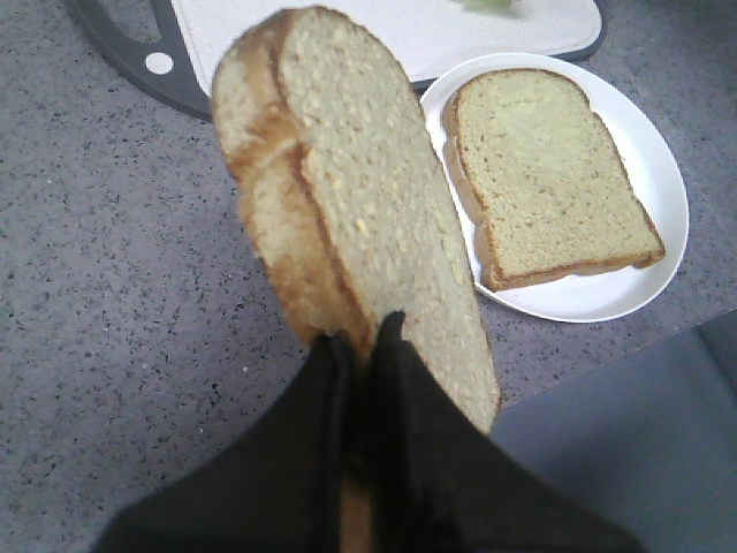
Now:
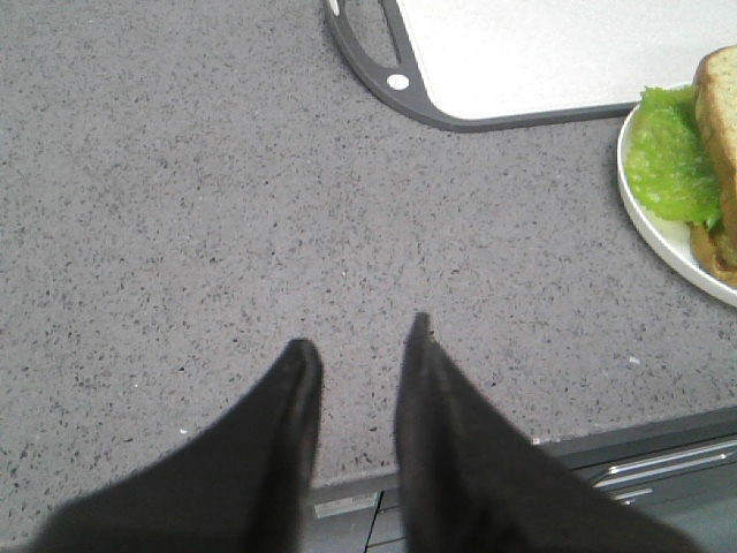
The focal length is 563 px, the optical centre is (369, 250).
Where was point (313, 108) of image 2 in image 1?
[51, 104]
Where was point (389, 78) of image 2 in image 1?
[147, 59]
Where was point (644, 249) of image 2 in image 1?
hidden
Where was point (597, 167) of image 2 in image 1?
hidden
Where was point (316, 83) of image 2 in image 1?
[52, 66]
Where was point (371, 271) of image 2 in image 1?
[140, 321]
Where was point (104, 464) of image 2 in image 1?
out of view
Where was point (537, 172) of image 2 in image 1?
hidden
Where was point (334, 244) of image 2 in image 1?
[91, 292]
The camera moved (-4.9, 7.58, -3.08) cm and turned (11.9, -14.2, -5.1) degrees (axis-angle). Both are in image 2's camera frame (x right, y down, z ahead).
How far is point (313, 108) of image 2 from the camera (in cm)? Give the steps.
In image 1: (51, 104)
Lens distortion: small
Corrected for the turn = (51, 104) rotated by (-11.9, 14.2, 5.1) degrees = (230, 214)
Disparity in y = 214 - 108 = 106 px
Pixels from centre = 214 - 250 = -36 px
Depth = (focal length * move down - pixels from centre * move ahead) / disparity = (563 * 7.58 - (-36) * (-3.08)) / 106 = (4267.54 - 110.88) / 106 = 4156.66 / 106 = 39.2 cm
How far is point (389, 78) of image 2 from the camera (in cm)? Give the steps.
In image 1: (147, 59)
Lens distortion: small
Corrected for the turn = (147, 59) rotated by (-11.9, 14.2, 5.1) degrees = (314, 179)
Disparity in y = 179 - 78 = 101 px
Pixels from centre = 179 - 250 = -71 px
Depth = (focal length * move down - pixels from centre * move ahead) / disparity = (563 * 7.58 - (-71) * (-3.08)) / 101 = (4267.54 - 218.68) / 101 = 4048.86 / 101 = 40.1 cm
